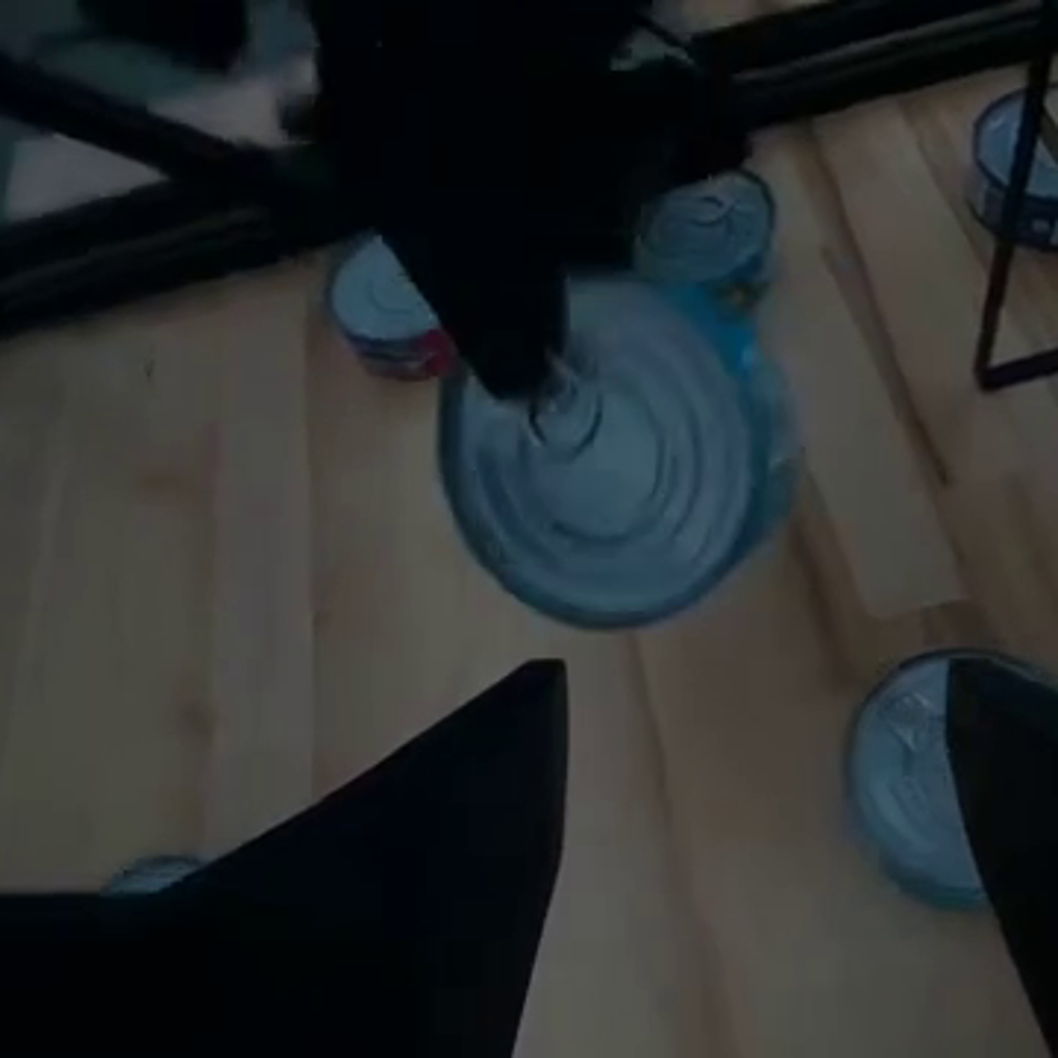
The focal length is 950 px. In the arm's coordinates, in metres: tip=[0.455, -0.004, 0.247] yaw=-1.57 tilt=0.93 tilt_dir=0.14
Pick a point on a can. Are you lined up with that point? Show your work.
Can: at (392, 333)
Spot straight below the gripper: (830, 977)
Error right in the image ~ -0.185 m
Error up in the image ~ 0.281 m
Image right, in the arm's axes = (cos(yaw), sin(yaw)) = (cos(-1.57), sin(-1.57)) = (0.001, -1.000)
Image up, in the arm's axes = (-sin(yaw), cos(yaw)) = (1.000, 0.001)
Move = error right * image right + error up * image up = -0.185 * (0.001, -1.000) + 0.281 * (1.000, 0.001) = (0.281, 0.185) m
Goal = tip + move = (0.455, -0.004) + (0.281, 0.185) = (0.736, 0.181) m
Length of the move = sqrt(0.281**2 + 0.185**2) = 0.336 m
Lined up (within 0.02 m)? 0.336 >= 0.02, so no
